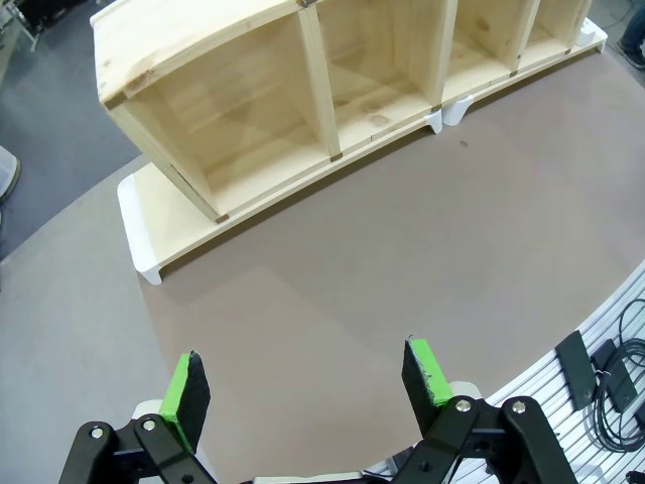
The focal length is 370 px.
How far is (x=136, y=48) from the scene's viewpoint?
0.272m

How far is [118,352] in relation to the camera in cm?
136.2

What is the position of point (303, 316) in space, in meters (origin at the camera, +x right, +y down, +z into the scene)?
(-0.026, 0.098, 0.516)

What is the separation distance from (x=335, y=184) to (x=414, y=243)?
157 millimetres

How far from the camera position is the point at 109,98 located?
25.8 cm

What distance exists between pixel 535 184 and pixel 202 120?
1.861 feet

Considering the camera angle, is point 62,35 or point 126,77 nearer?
point 126,77

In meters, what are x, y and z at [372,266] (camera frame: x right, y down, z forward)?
(0.073, 0.028, 0.527)

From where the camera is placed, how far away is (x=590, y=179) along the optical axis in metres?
0.526

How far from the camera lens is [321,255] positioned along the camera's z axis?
54.2 centimetres

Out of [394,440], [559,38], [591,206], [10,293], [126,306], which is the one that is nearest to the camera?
[394,440]

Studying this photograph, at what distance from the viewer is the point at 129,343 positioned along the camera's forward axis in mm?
1369

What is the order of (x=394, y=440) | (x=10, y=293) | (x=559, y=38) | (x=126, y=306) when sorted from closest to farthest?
1. (x=394, y=440)
2. (x=559, y=38)
3. (x=126, y=306)
4. (x=10, y=293)

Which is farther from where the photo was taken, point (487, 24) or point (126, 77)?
point (487, 24)

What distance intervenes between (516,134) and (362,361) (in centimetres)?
47.1

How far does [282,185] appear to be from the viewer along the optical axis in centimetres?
51.8

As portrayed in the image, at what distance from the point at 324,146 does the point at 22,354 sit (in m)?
1.965

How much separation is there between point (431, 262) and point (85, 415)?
63.99 inches

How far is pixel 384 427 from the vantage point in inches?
17.81

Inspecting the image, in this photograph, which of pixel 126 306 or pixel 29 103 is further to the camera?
pixel 29 103

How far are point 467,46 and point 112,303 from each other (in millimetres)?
1607

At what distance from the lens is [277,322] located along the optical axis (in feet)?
1.701

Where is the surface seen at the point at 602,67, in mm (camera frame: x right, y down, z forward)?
(668, -429, 608)
